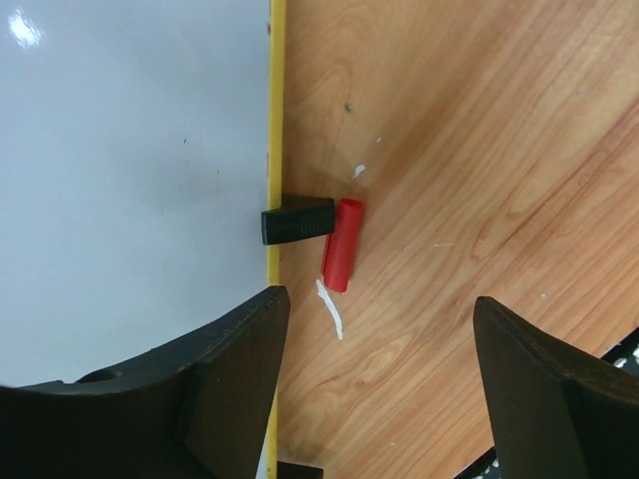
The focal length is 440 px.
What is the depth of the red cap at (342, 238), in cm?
20.6
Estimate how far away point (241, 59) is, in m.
0.148
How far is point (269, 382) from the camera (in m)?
0.128
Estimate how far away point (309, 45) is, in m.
0.176
